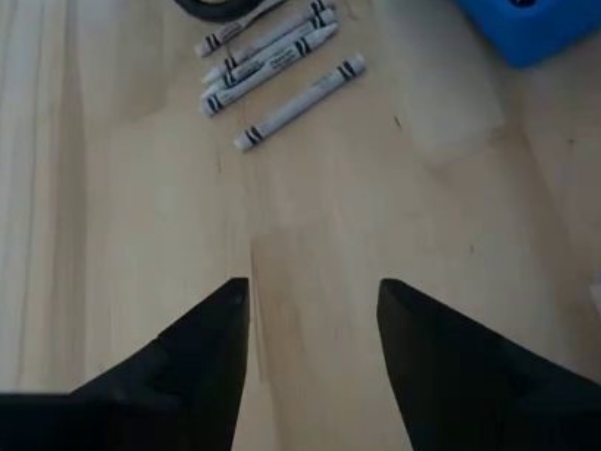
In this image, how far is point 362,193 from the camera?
0.771ft

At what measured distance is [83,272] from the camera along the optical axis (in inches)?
11.16

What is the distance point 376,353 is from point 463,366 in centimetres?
14.4

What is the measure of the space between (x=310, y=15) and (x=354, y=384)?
0.662ft

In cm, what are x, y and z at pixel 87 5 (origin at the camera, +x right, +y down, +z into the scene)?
(-17.1, -17.7, 36.8)

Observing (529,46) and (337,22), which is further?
(337,22)

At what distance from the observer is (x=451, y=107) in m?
0.232

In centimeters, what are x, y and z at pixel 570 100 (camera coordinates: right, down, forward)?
(11.8, -5.5, 21.4)

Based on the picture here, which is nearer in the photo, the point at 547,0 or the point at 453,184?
the point at 547,0

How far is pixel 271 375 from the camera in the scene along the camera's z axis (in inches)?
8.78

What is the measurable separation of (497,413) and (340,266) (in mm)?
165

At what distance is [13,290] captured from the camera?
0.984 ft

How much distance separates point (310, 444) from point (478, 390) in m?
0.158

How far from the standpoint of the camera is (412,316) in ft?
0.285

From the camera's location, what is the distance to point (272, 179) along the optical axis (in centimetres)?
25.6

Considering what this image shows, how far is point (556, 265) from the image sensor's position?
0.196 metres

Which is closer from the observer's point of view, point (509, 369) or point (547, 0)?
point (509, 369)

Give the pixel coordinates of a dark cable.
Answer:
(218, 12)
